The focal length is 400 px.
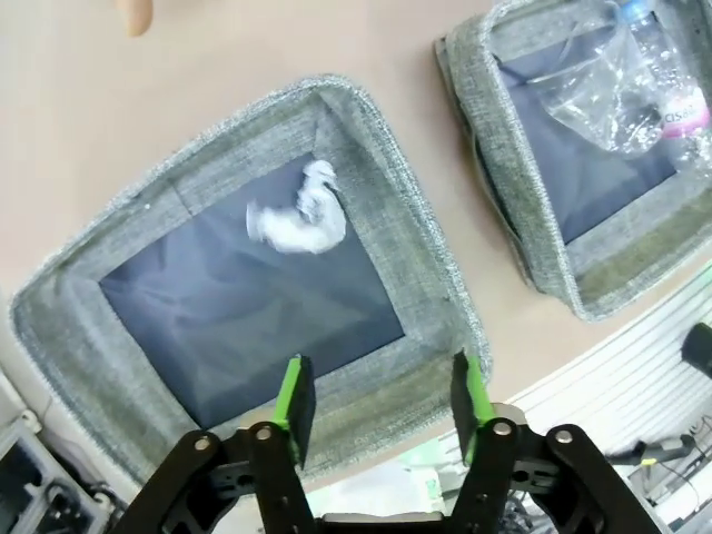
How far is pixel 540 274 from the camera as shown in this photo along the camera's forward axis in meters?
0.285

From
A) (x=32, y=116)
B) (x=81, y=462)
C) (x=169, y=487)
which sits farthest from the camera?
(x=81, y=462)

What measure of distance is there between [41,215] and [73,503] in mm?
1663

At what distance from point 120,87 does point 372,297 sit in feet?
0.853

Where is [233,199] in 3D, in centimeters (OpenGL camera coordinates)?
(-9.1, 5.3, -27.7)

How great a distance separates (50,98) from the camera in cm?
24.4

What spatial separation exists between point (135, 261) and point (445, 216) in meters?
0.244

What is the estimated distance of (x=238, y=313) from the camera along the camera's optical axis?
30.3cm

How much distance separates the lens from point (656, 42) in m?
0.229

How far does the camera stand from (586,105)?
24.9cm

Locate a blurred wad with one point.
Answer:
[298,219]

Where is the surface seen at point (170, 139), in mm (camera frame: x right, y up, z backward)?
(-141, 100, -267)

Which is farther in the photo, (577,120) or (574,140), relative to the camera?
(574,140)

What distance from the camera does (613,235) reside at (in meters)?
0.309

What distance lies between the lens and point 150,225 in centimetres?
27.1

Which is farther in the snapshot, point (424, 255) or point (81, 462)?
point (81, 462)

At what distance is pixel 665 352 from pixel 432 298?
0.523 m

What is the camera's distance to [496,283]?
319mm
